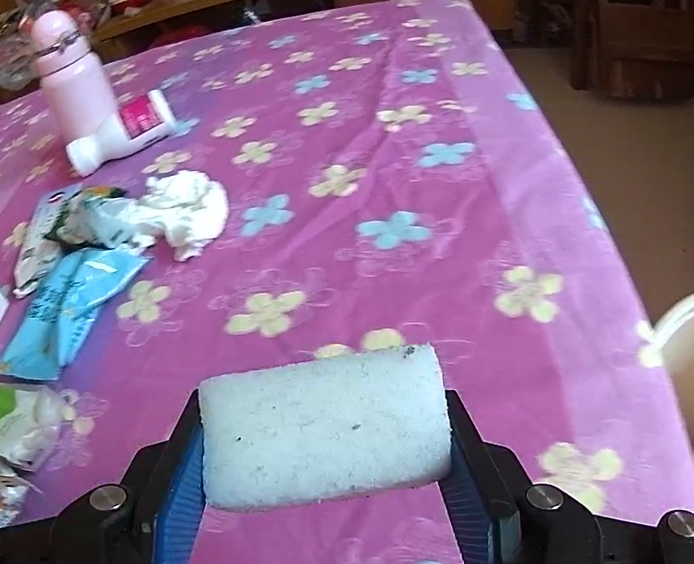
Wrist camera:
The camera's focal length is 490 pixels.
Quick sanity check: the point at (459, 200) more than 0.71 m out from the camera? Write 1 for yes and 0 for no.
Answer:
0
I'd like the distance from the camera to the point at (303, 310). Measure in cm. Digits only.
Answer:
27.3
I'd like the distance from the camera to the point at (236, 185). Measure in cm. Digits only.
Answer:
37.3
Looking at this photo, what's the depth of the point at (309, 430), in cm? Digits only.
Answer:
9.8
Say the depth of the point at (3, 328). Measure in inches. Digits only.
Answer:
12.0
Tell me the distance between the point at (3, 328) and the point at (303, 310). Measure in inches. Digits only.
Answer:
9.3
